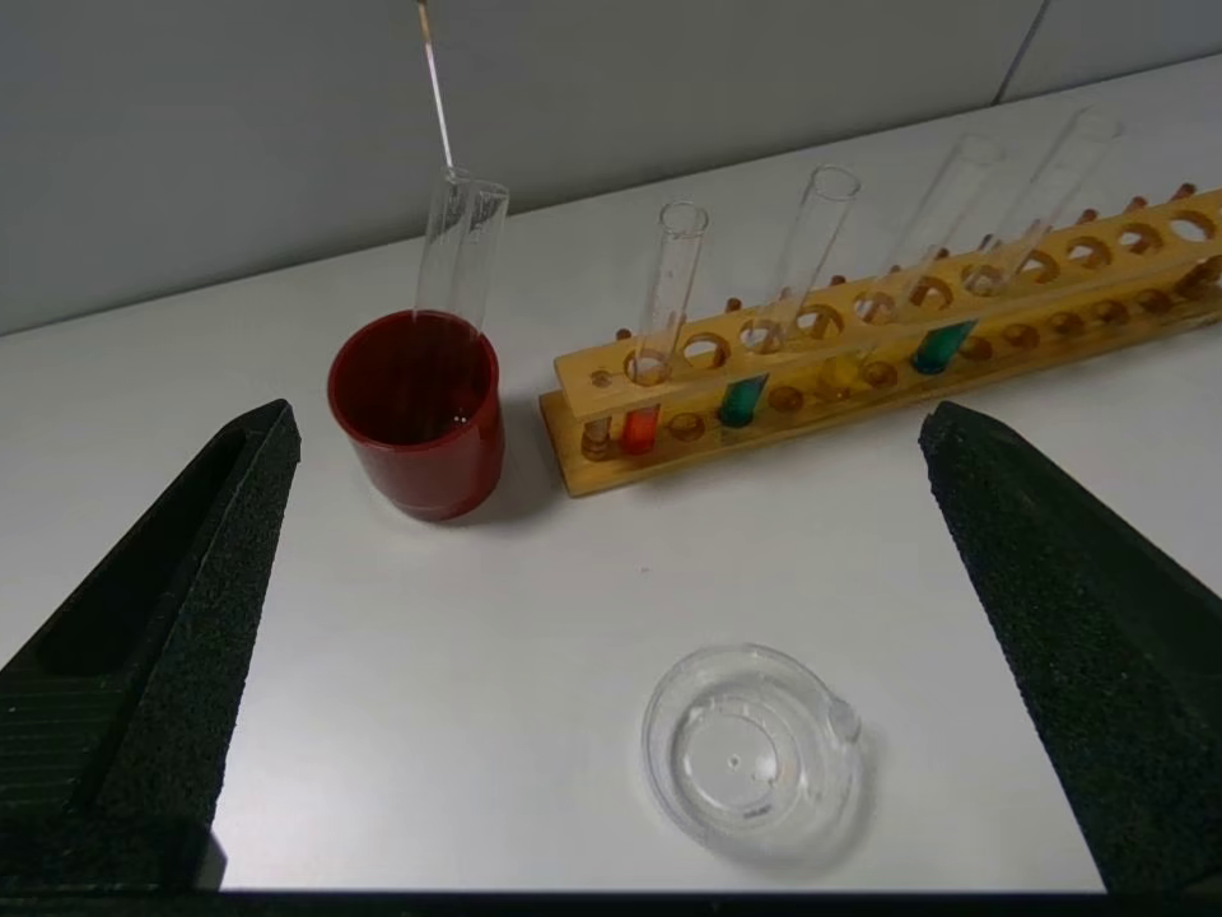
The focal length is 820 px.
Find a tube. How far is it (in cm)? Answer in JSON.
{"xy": [831, 189], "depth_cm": 31.2}
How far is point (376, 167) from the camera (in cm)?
50.9
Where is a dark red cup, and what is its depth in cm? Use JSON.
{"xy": [413, 390], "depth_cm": 42.7}
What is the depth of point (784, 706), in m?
0.392
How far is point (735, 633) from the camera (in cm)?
41.3
